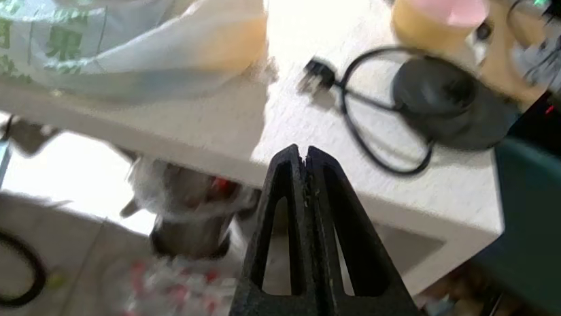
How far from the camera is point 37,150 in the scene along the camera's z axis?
50.21 inches

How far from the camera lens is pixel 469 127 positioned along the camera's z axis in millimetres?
481

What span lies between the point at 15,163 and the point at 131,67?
1.089 m

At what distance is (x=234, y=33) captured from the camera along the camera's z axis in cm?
38.5

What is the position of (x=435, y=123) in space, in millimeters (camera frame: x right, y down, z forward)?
(162, -36, 471)

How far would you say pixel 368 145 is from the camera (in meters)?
0.457

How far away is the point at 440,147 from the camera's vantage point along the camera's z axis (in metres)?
0.484

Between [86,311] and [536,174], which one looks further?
[86,311]

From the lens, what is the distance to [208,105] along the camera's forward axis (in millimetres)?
441

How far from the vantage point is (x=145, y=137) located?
0.409 m

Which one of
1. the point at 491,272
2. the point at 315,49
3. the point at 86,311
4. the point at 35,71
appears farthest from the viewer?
the point at 86,311

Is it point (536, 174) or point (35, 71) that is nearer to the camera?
point (35, 71)

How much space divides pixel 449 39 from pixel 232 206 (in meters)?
0.614

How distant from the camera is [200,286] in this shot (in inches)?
42.02

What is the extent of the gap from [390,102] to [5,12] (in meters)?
0.374

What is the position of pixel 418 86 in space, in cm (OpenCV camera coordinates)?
(15.3, -7.9, 49.9)

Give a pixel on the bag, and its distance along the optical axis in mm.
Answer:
[34, 11], 319 mm

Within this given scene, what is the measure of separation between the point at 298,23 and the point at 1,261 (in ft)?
3.217
